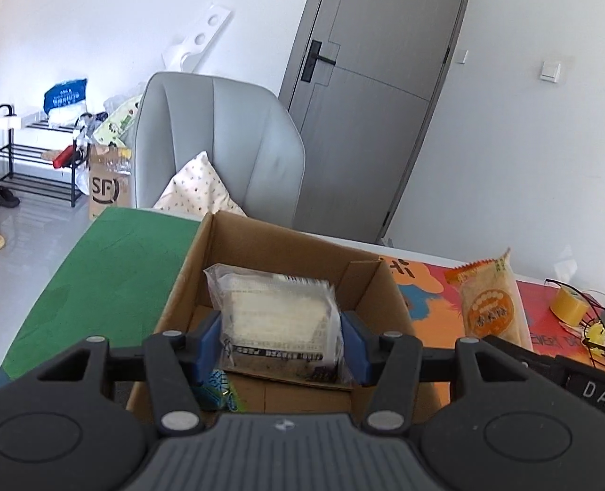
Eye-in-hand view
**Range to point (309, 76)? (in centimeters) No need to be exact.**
166 cm

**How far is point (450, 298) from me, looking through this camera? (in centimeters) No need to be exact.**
48 cm

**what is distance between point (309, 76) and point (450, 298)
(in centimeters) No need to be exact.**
152 cm

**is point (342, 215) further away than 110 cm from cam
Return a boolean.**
true

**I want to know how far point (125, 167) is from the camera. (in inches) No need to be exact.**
56 in

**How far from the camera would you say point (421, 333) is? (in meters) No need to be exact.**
0.39 m

